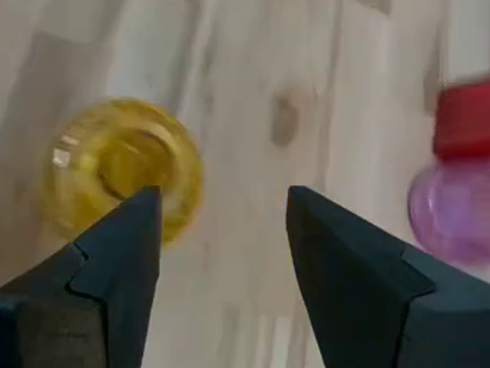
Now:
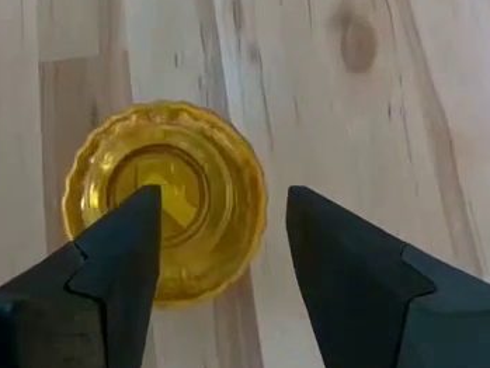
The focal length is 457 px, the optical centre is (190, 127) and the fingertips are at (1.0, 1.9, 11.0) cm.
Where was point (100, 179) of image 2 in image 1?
[92, 145]
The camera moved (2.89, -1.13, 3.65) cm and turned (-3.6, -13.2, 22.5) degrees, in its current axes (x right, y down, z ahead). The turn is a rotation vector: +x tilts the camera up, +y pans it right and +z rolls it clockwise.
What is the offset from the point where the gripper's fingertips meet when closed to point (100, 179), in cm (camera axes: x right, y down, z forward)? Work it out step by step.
In image 1: (92, 145)
Lens distortion: small
With the camera's turn undone = (92, 145) rotated by (3.6, 13.2, -22.5) degrees = (205, 132)
Parallax in x = 205 − 100 = 105 px
Pixels from centre = 205 − 190 = 15 px
Depth = (focal length × move right − pixels from centre × move ahead) / parallax = (457 × 2.89 − 15 × 3.65) / 105 = (1320.73 − 54.75) / 105 = 1265.98 / 105 = 12.1 cm
Right of the camera = (x − centre x) × depth / focal length = (100 − 190) × 12.1 / 457 = -2.4 cm
Down from the camera = (y − centre y) × depth / focal length = (179 − 127) × 12.1 / 457 = 1.4 cm
Offset = (right, down, depth) − fingertips = (-2.4, 1.4, 12.1) − (1.0, 1.9, 11.0) = (-3.4, -0.5, 1.1) cm
Is that point where the fingertips would close? maybe
